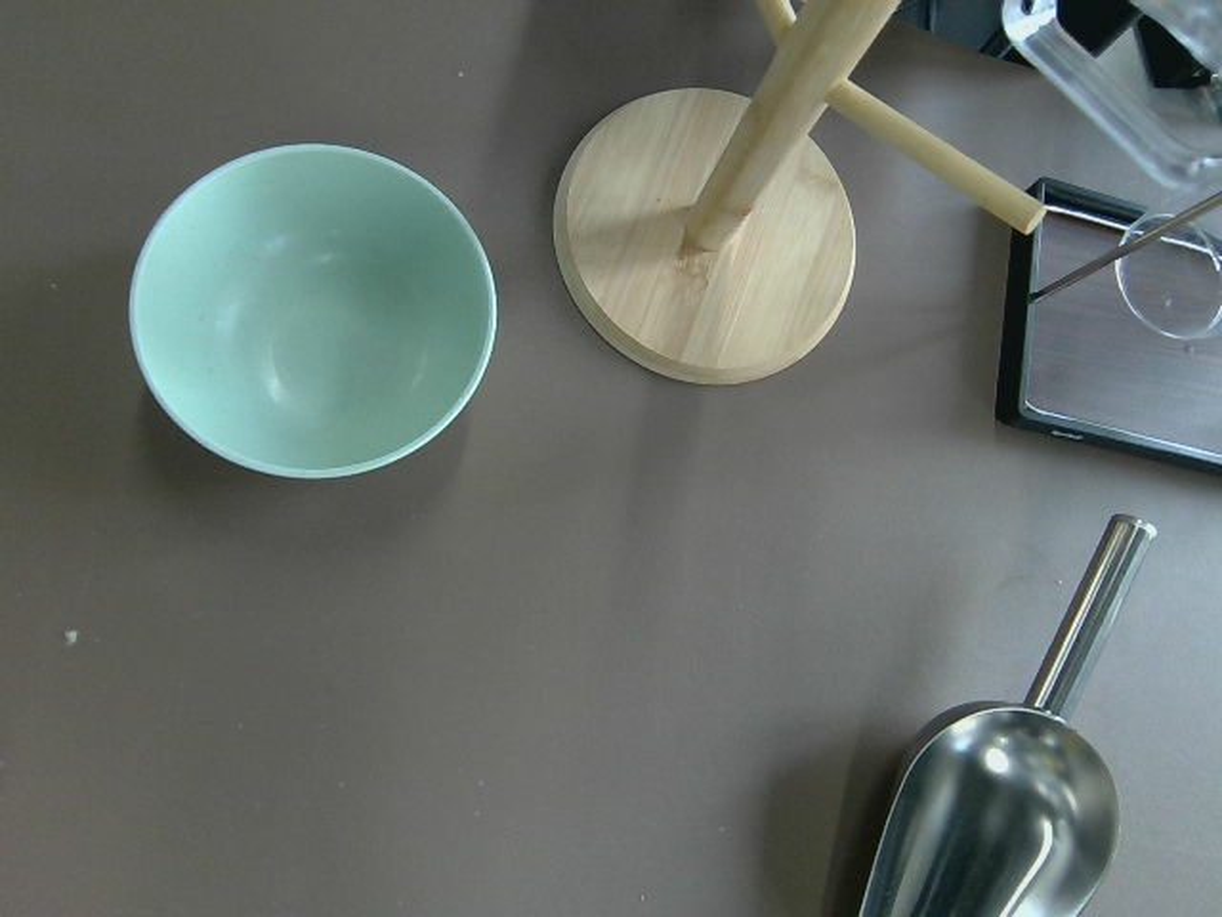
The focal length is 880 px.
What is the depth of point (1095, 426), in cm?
44.0
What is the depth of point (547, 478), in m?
0.40
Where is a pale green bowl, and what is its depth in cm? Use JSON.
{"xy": [316, 295], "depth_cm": 38.5}
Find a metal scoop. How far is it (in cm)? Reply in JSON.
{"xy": [1003, 822], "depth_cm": 37.9}
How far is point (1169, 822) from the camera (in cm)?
41.7
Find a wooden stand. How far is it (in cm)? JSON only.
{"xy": [707, 247], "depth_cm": 41.8}
